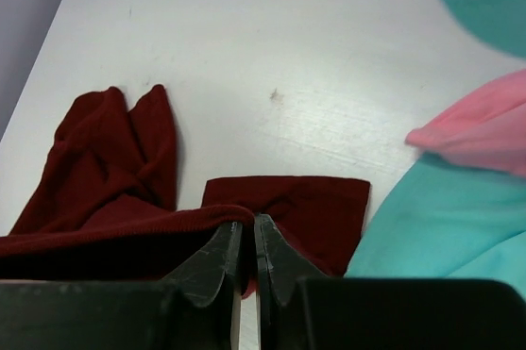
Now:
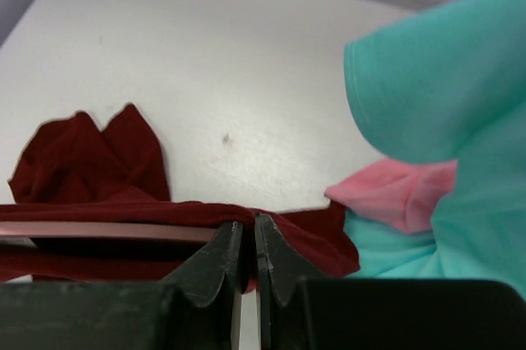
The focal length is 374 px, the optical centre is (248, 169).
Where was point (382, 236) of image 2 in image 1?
[500, 190]
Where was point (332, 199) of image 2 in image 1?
[419, 147]
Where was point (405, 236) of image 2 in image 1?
out of view
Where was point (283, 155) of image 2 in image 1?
[347, 102]
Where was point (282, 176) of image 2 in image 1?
[349, 129]
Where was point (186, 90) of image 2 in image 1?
[223, 46]
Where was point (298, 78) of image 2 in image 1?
[356, 3]
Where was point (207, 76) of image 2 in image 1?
[245, 26]
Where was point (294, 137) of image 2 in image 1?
[358, 77]
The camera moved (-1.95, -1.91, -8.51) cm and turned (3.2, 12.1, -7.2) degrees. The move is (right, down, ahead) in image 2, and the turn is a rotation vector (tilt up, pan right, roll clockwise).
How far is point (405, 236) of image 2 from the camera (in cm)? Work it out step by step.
In image 1: out of view, so can't triangulate
Depth by eye ≈ 38.7 cm
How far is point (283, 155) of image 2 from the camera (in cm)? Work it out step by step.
In image 1: (347, 102)
Lens distortion: small
With the camera's turn undone = (347, 102) rotated by (-3.2, -12.1, 7.2) degrees = (272, 133)
Parallax in y = 133 - 155 = -22 px
Pixels from centre = 133 - 169 = -36 px
Depth = (focal length · move down - pixels from centre · move ahead) / parallax = (374 · (-1.91) - (-36) · (-8.51)) / (-22) = (-714.34 - 306.36) / (-22) = -1020.7 / (-22) = 46.4 cm
